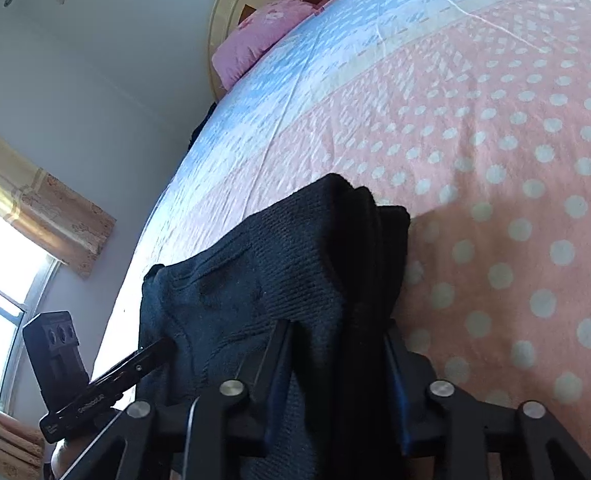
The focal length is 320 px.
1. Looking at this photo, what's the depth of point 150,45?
Roughly 1652 millimetres.
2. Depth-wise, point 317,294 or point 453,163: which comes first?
Point 317,294.
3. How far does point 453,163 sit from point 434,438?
Roughly 126 millimetres.
